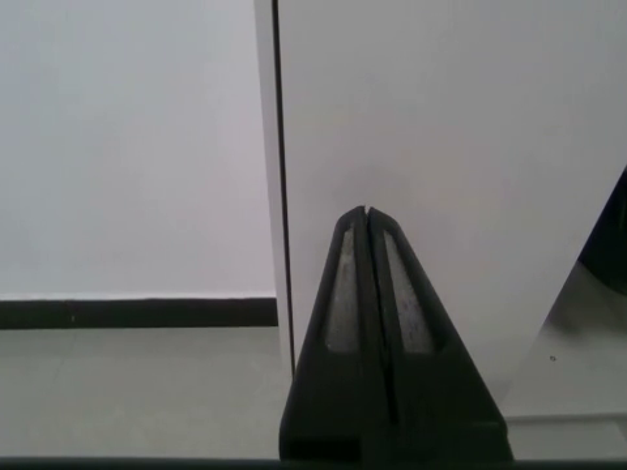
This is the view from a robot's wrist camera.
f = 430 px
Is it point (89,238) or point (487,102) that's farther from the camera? point (89,238)
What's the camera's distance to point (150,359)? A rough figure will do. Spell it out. seventy-eight centimetres
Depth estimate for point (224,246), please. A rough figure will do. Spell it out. seventy-two centimetres
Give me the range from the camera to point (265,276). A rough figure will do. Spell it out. seventy-six centimetres
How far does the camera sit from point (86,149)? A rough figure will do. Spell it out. sixty-two centimetres
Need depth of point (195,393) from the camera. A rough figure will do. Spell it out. seventy-three centimetres
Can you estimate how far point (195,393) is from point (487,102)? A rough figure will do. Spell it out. sixty-six centimetres
